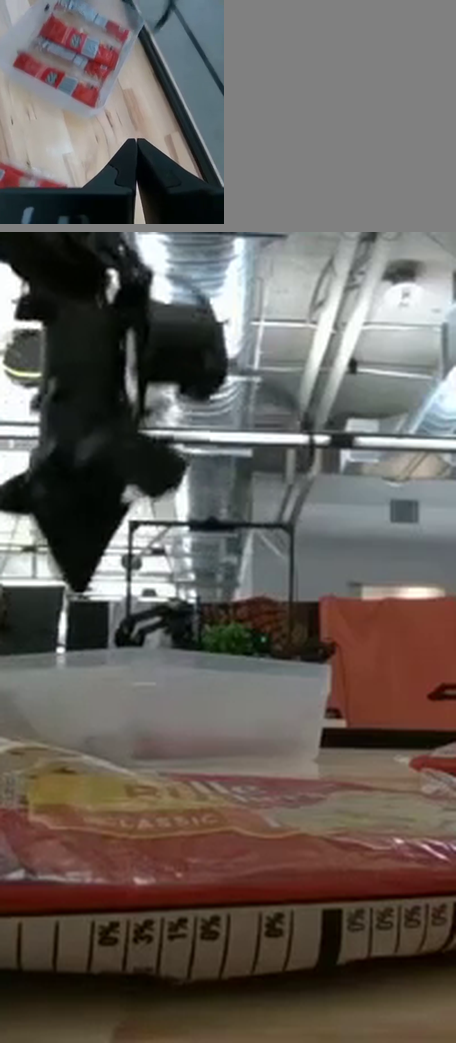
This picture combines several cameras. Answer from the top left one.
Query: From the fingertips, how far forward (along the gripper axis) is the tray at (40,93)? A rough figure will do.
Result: About 0.25 m.
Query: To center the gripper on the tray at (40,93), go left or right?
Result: Confirmed: left.
